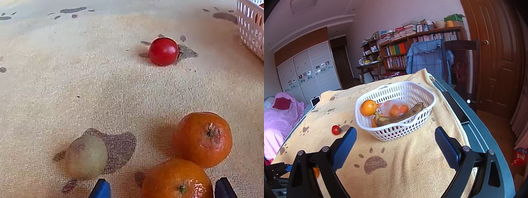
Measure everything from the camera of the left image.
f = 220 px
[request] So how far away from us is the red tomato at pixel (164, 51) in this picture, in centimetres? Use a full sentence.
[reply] The camera sees the red tomato at pixel (164, 51) at a depth of 21.1 centimetres.
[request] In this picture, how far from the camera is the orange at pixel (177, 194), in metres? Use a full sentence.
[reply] Seen from the camera, the orange at pixel (177, 194) lies at a depth of 0.109 metres.
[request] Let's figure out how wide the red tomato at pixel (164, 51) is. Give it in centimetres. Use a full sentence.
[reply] A grasp on the red tomato at pixel (164, 51) requires a jaw opening of about 3.1 centimetres.
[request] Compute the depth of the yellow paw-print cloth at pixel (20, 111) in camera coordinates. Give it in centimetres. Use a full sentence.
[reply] Measured from the camera, the yellow paw-print cloth at pixel (20, 111) is 16.8 centimetres away.
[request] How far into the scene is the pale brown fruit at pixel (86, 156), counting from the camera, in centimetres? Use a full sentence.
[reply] Along the camera's viewing axis, the pale brown fruit at pixel (86, 156) is 12.7 centimetres out.
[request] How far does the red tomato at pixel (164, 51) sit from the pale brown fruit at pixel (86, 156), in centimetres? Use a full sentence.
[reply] distance from the pale brown fruit at pixel (86, 156) to the red tomato at pixel (164, 51) is roughly 13.2 centimetres
